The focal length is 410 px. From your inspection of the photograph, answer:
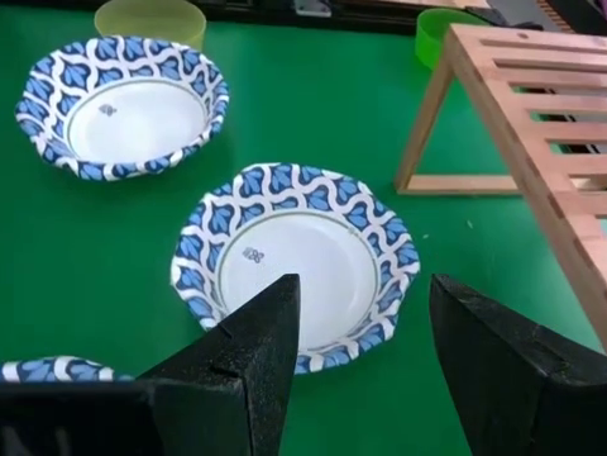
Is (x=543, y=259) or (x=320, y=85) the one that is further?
(x=320, y=85)

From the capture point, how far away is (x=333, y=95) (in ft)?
1.628

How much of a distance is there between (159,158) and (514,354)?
0.330 metres

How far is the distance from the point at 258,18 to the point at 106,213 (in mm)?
367

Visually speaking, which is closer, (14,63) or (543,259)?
(543,259)

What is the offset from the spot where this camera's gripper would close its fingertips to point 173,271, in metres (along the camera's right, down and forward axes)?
(-0.106, 0.011, 0.177)

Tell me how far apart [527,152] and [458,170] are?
0.242 meters

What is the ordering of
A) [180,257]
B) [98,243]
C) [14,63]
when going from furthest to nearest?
[14,63] → [98,243] → [180,257]

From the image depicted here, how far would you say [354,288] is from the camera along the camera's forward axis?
0.333m

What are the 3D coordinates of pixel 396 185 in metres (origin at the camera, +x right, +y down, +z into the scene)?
(0.094, -0.042, 0.408)

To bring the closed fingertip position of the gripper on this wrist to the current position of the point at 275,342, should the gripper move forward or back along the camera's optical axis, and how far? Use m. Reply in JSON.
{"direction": "back", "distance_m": 0.033}

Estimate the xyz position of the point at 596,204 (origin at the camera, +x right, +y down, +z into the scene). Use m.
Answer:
(0.137, -0.011, 0.181)

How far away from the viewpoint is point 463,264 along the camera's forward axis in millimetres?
363

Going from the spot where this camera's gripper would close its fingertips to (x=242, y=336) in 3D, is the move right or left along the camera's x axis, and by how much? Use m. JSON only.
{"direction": "left", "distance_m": 0.030}

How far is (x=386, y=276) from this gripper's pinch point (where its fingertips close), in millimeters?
215

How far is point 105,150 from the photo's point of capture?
40.1 cm

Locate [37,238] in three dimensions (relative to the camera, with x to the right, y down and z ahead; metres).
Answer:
(-0.210, 0.009, 0.343)

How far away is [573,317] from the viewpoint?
339 mm

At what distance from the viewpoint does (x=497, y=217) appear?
0.401 meters

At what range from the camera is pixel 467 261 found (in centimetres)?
36.5

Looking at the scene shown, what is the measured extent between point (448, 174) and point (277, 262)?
213mm

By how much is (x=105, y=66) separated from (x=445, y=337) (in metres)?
0.448

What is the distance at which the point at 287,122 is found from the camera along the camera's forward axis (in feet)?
1.504

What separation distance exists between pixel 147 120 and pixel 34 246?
0.160 metres

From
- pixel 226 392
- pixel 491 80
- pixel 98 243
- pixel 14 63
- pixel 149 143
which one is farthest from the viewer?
pixel 14 63

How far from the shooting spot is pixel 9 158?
39.1cm
